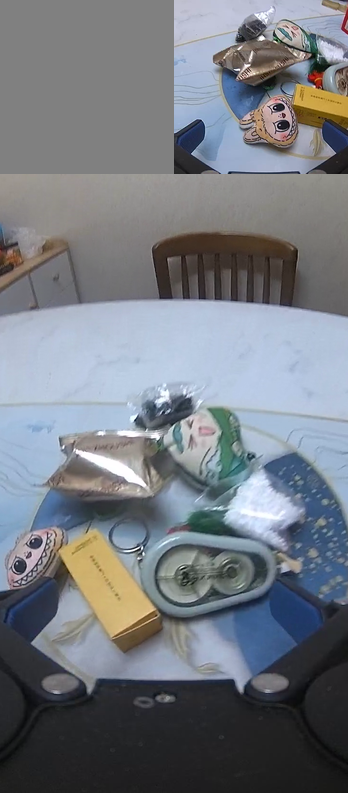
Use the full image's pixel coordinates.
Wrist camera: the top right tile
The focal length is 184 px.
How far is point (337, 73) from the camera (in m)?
0.223
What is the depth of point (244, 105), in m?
0.212
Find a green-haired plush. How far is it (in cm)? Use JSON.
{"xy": [293, 34], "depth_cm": 26.0}
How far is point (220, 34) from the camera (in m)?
0.311
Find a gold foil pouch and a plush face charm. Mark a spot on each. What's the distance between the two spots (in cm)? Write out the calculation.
Gold foil pouch: pixel (258, 61), depth ≈ 20.8 cm
Plush face charm: pixel (273, 125), depth ≈ 16.1 cm
Offset across the image ≈ 6.3 cm
Depth offset = 20.8 - 16.1 = 4.7 cm
Total distance = √(offset across the image² + depth offset²) = √(6.3² + 4.7²) = 7.9 cm
